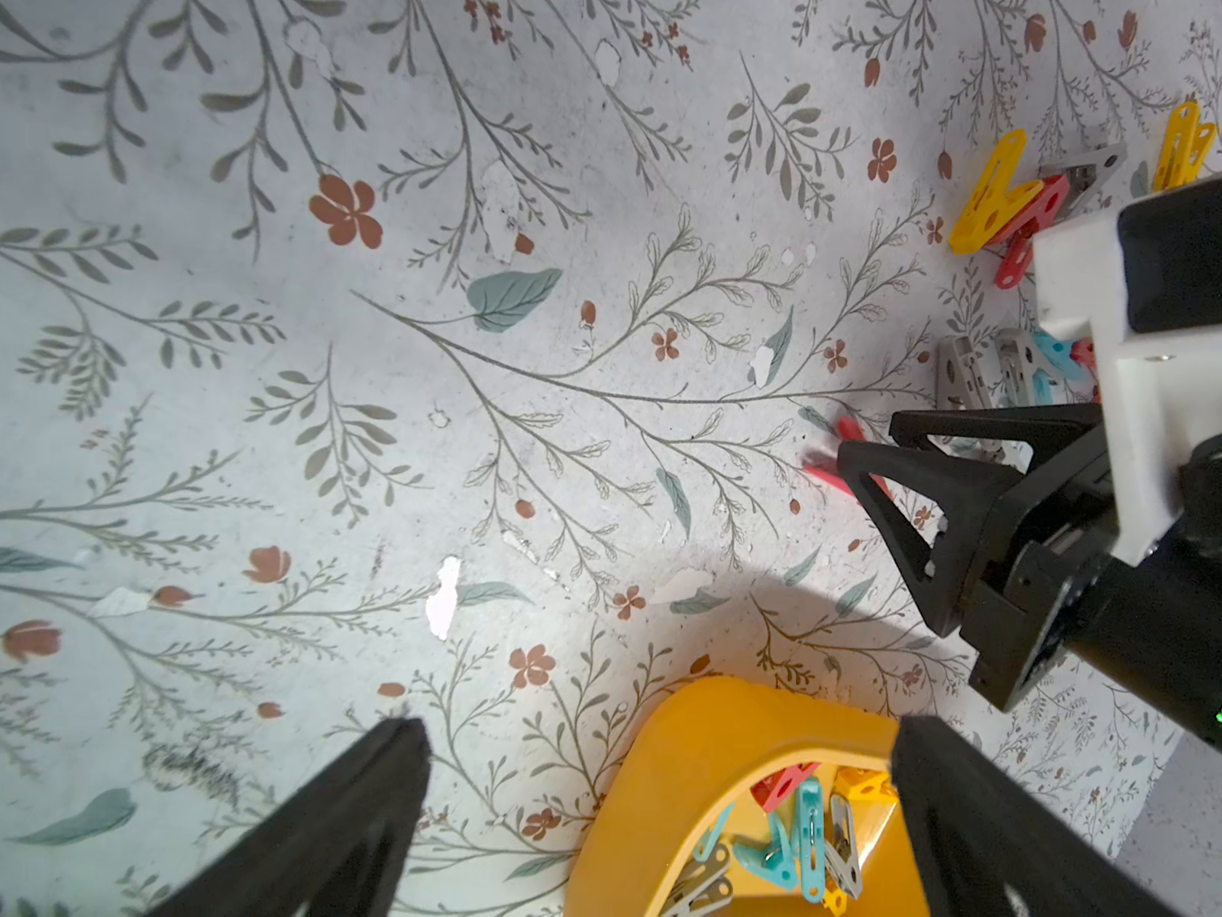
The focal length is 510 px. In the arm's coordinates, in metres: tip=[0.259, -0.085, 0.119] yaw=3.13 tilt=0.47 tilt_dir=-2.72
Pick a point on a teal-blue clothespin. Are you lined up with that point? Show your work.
Teal-blue clothespin: pixel (773, 864)
Where the gripper would land: (551, 521)
Gap right in the picture: about 0.107 m
Gap up in the picture: about -0.207 m
Picture right, in the arm's axes = (cos(yaw), sin(yaw)) = (cos(3.13), sin(3.13)) = (-1.000, 0.012)
Picture up, in the arm's axes = (-sin(yaw), cos(yaw)) = (-0.012, -1.000)
Move = gap right * picture right + gap up * picture up = 0.107 * (-1.000, 0.012) + (-0.207) * (-0.012, -1.000) = (-0.105, 0.208) m
Goal = tip + move = (0.259, -0.085) + (-0.105, 0.208) = (0.154, 0.123) m
Distance to move = sqrt((-0.105)^2 + 0.208^2) = 0.233 m
Lined up (within 0.02 m)? 0.233 >= 0.02, so no
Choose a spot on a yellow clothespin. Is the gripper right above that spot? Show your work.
Yellow clothespin: pixel (997, 202)
Where the gripper would land: (551, 521)
Gap right in the picture: about 0.211 m
Gap up in the picture: about 0.115 m
Picture right, in the arm's axes = (cos(yaw), sin(yaw)) = (cos(3.13), sin(3.13)) = (-1.000, 0.012)
Picture up, in the arm's axes = (-sin(yaw), cos(yaw)) = (-0.012, -1.000)
Move = gap right * picture right + gap up * picture up = 0.211 * (-1.000, 0.012) + 0.115 * (-0.012, -1.000) = (-0.212, -0.112) m
Goal = tip + move = (0.259, -0.085) + (-0.212, -0.112) = (0.047, -0.197) m
Distance to move = sqrt((-0.212)^2 + (-0.112)^2) = 0.240 m
Lined up (within 0.02 m)? 0.240 >= 0.02, so no
